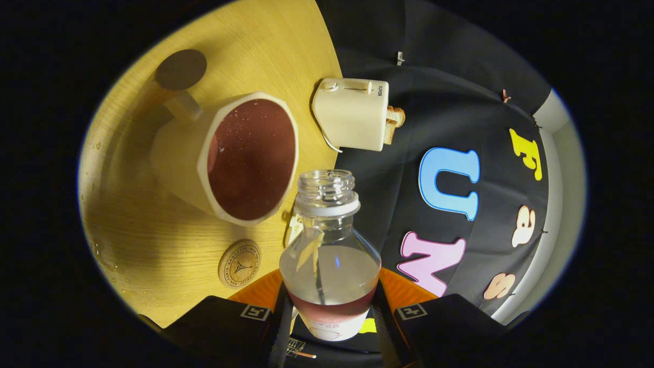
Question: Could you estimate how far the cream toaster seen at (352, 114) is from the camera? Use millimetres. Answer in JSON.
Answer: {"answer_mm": 316}

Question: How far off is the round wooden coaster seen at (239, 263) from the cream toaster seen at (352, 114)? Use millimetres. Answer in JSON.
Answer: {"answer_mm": 351}

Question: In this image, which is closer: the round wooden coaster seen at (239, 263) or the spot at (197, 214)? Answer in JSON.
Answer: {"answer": "spot at (197, 214)"}

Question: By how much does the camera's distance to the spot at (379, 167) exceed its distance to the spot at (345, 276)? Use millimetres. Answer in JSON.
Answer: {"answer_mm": 558}

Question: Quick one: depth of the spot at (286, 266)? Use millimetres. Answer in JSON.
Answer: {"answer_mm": 89}

